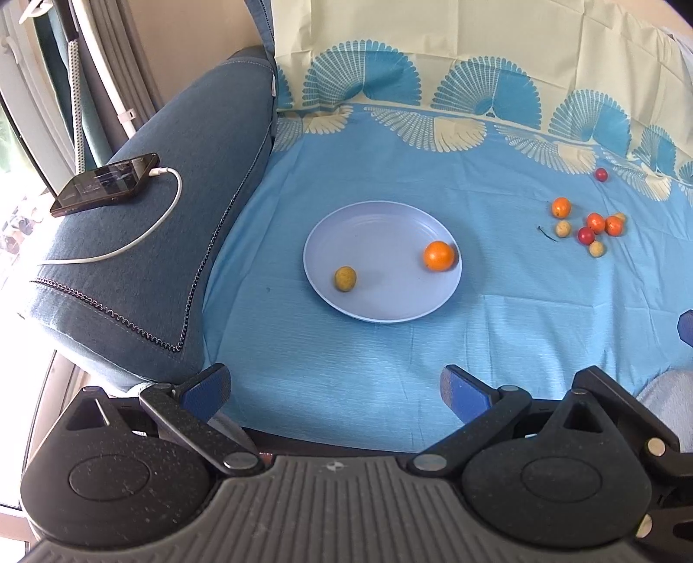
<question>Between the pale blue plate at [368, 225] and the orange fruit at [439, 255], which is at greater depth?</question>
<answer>The pale blue plate.</answer>
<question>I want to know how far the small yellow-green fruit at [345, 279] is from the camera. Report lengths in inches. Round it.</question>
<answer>15 in.</answer>
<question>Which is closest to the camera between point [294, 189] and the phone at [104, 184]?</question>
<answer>The phone at [104, 184].</answer>
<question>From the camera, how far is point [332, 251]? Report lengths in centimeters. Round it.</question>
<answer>42 cm.</answer>
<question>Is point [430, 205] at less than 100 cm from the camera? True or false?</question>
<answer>True.</answer>
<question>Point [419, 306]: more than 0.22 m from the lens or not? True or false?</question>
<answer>True.</answer>
